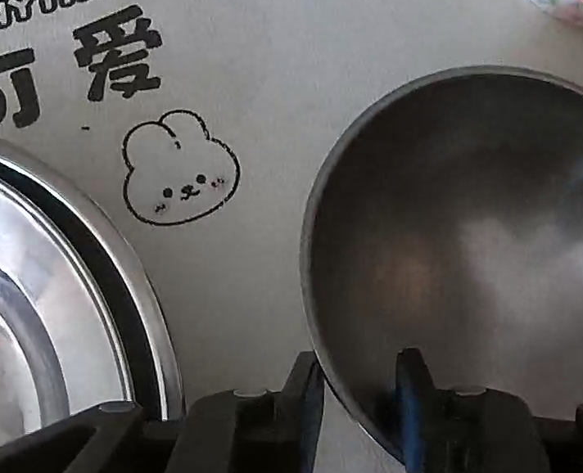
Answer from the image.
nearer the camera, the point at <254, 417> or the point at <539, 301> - the point at <254, 417>
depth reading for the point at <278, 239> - 20.8cm
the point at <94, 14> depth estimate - 21.8cm
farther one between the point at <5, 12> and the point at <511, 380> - the point at <5, 12>
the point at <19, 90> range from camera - 20.5cm
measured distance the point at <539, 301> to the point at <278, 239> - 8.8cm
